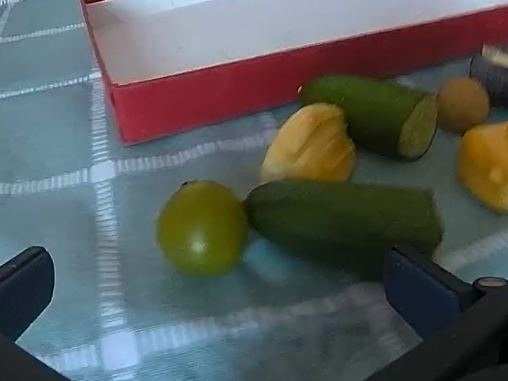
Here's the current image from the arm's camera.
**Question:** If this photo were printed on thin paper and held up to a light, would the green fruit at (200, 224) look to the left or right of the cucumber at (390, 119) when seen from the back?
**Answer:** Right.

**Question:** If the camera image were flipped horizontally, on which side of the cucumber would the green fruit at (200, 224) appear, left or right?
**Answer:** Right.

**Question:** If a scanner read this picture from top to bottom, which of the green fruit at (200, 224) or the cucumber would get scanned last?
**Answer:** The green fruit.

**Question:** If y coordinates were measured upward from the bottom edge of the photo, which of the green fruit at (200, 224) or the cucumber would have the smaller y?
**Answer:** The green fruit.

